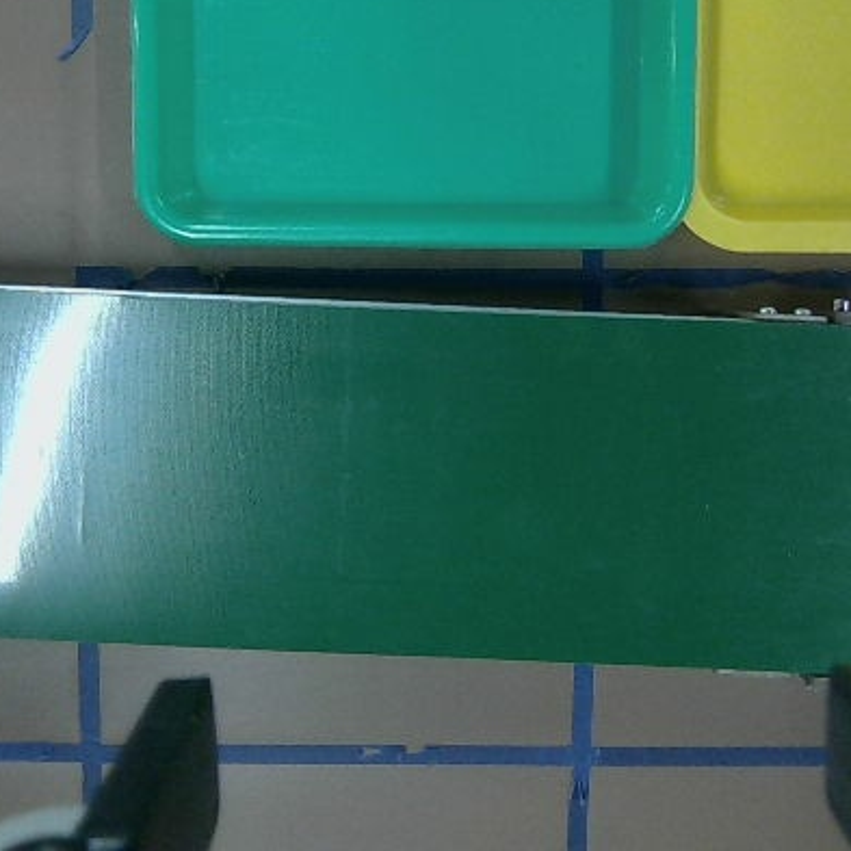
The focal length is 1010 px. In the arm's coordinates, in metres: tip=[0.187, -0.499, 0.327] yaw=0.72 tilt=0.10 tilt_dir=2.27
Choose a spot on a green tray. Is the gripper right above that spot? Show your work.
Green tray: pixel (419, 18)
Where the gripper would land: (470, 464)
Offset right in the image ≈ -0.017 m
Offset up in the image ≈ 0.202 m
Image right, in the arm's axes = (cos(yaw), sin(yaw)) = (cos(0.72), sin(0.72)) = (0.752, 0.659)
Image up, in the arm's axes = (-sin(yaw), cos(yaw)) = (-0.659, 0.752)
Move = offset right * image right + offset up * image up = -0.017 * (0.752, 0.659) + 0.202 * (-0.659, 0.752) = (-0.146, 0.141) m
Target = tip + move = (0.187, -0.499) + (-0.146, 0.141) = (0.041, -0.358) m
Length of the move = sqrt((-0.146)^2 + 0.141^2) = 0.203 m
Lined up (within 0.02 m)? 0.203 >= 0.02, so no
